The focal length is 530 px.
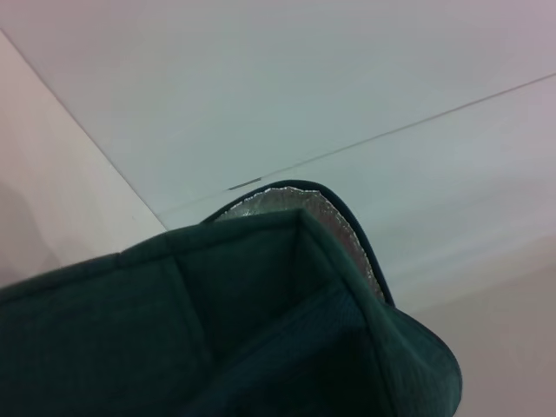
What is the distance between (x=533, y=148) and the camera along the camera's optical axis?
760 mm

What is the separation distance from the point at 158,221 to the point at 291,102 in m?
0.258

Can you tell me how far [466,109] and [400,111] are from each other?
90mm

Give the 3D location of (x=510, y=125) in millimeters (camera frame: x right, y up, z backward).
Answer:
(307, 110, -690)

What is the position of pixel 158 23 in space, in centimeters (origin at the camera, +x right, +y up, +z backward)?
(-9.1, 15.0, -42.7)

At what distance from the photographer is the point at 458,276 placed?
1.204m

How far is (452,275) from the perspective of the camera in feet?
3.893

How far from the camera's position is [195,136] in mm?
562

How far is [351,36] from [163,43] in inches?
6.70

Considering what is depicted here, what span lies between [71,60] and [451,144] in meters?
0.476

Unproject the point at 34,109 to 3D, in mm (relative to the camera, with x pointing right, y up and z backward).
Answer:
(-184, 78, -413)

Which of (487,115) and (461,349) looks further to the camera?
(461,349)

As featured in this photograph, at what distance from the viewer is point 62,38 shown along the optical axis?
41.8 centimetres

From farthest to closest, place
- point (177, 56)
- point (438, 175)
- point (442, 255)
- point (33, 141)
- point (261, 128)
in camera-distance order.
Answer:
point (442, 255)
point (438, 175)
point (261, 128)
point (177, 56)
point (33, 141)

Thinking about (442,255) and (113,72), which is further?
(442,255)

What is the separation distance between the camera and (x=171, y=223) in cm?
70.8

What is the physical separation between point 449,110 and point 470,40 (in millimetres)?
109

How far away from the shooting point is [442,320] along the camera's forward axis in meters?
1.309

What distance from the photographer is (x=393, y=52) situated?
1.706 feet

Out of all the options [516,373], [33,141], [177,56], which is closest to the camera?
[33,141]

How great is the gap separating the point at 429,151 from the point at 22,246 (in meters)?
0.527

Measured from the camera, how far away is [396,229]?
2.934 ft

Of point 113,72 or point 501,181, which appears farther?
point 501,181
